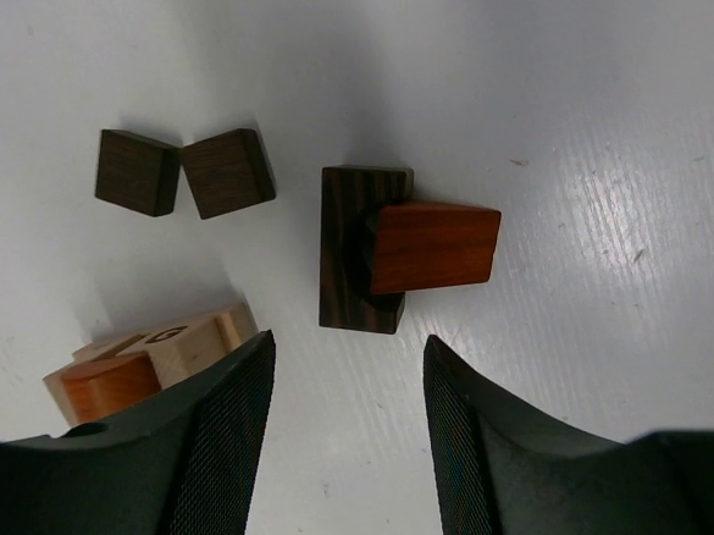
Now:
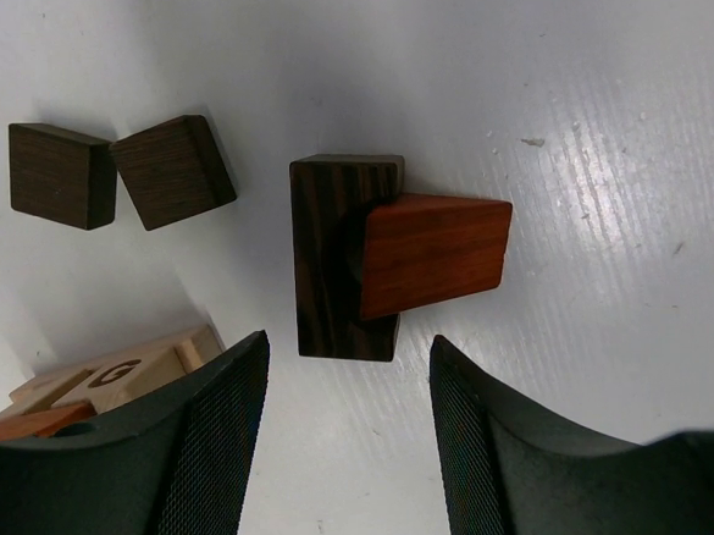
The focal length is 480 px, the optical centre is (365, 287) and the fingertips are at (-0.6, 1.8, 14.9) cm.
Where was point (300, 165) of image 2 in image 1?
[330, 170]
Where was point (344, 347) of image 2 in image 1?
[356, 319]
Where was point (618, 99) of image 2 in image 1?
[588, 130]
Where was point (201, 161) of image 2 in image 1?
[251, 165]
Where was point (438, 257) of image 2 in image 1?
[437, 249]
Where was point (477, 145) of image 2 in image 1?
[474, 164]
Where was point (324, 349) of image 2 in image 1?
[339, 320]
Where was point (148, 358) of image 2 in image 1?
[193, 324]
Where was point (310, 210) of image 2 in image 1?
[336, 206]
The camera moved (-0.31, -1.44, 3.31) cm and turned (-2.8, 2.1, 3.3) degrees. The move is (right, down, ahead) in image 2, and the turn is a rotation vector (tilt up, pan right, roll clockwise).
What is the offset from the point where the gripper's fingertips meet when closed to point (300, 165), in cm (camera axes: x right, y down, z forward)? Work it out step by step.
Same point in image 1: (330, 170)
Lens distortion: small
Corrected for the turn = (330, 170) rotated by (2.8, -2.1, -3.3) degrees = (304, 147)
Parallax in y = 147 − 165 = -18 px
Pixels from centre = 147 − 287 = -140 px
Depth = (focal length × move down − pixels from centre × move ahead) ÷ parallax = (480 × (-1.44) − (-140) × 3.31) ÷ (-18) = (-691.2 − (-463.4)) ÷ (-18) = -227.8 ÷ (-18) = 12.7 cm
Right of the camera = (x − centre x) × depth ÷ focal length = (300 − 365) × 12.7 ÷ 480 = -1.7 cm
Down from the camera = (y − centre y) × depth ÷ focal length = (165 − 287) × 12.7 ÷ 480 = -3.2 cm
Offset = (right, down, depth) − fingertips = (-1.7, -3.2, 12.7) − (-0.6, 1.8, 14.9) = (-1.1, -5.0, -2.2) cm
If I closed now, would that point be between the fingertips? no
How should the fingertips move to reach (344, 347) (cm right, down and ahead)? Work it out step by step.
Same point in image 1: (356, 319)
Lens distortion: small
Corrected for the turn = (356, 319) rotated by (2.8, -2.1, -3.3) degrees = (340, 297)
Parallax in y = 297 − 347 = -50 px
Pixels from centre = 297 − 287 = 10 px
Depth = (focal length × move down − pixels from centre × move ahead) ÷ parallax = (480 × (-1.44) − 10 × 3.31) ÷ (-50) = (-691.2 − 33.1) ÷ (-50) = -724.3 ÷ (-50) = 14.5 cm
Right of the camera = (x − centre x) × depth ÷ focal length = (344 − 365) × 14.5 ÷ 480 = -0.6 cm
Down from the camera = (y − centre y) × depth ÷ focal length = (347 − 287) × 14.5 ÷ 480 = 1.8 cm
Offset = (right, down, depth) − fingertips = (-0.6, 1.8, 14.5) − (-0.6, 1.8, 14.9) = (0.0, 0.0, -0.4) cm
If I closed now, would that point be between the fingertips? yes
